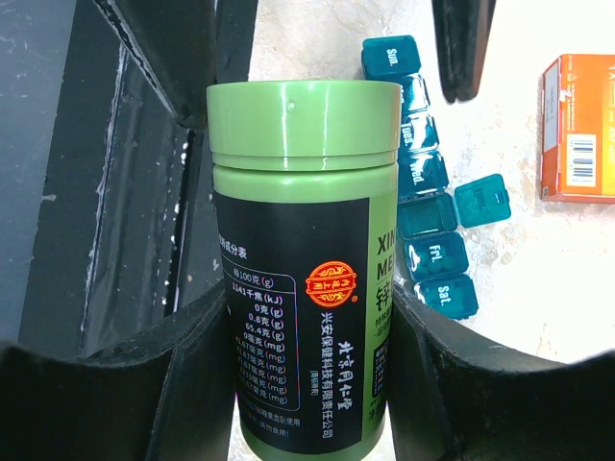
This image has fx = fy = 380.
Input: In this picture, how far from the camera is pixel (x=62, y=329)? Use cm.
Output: It's roughly 28.5 cm from the lens.
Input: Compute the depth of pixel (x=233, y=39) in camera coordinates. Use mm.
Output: About 304 mm.
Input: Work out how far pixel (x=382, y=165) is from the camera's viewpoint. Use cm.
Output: The depth is 8.8 cm.
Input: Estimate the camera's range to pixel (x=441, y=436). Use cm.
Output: Around 7.3 cm.
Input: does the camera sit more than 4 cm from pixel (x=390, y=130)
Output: Yes
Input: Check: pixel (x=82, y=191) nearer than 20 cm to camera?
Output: No
